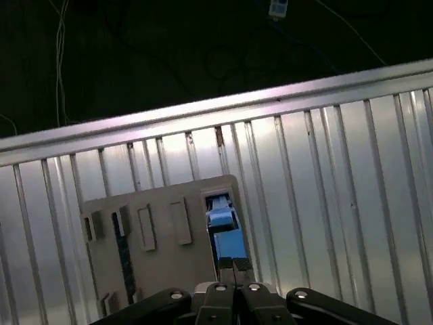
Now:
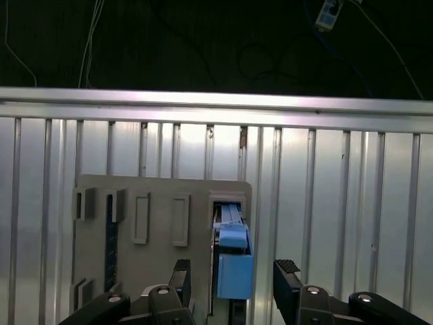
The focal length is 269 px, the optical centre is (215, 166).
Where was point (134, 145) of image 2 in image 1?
[125, 165]
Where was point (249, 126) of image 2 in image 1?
[222, 125]
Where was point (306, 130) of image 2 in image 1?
[272, 117]
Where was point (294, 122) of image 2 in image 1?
[260, 113]
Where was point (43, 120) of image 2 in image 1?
[39, 161]
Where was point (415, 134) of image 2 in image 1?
[364, 100]
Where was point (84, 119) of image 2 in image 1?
[76, 152]
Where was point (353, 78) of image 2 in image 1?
[315, 58]
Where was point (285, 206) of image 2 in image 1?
[269, 187]
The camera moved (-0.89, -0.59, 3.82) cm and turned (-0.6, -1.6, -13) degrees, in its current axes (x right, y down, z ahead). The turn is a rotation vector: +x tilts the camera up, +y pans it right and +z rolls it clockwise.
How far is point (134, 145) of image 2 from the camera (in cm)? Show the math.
Match in image 1: (125, 165)
Lens distortion: small
With the camera's turn undone = (125, 165) rotated by (0.6, 1.6, 13) degrees = (136, 143)
Parallax in x = 136 - 134 = 2 px, too small to triangulate
Depth ≈ 32.4 cm
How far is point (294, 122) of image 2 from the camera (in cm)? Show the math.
Match in image 1: (260, 113)
Lens distortion: small
With the camera's turn undone = (260, 113) rotated by (0.6, 1.6, 13) degrees = (279, 122)
Parallax in x = 279 - 294 = -15 px
Pixels from centre = 279 - 215 = 64 px
Depth = (focal length · move right - pixels from centre · move ahead) / parallax = (269 · (-0.89) - 64 · 3.82) / (-15) = (-239.41 - 244.48) / (-15) = -483.89 / (-15) = 32.3 cm
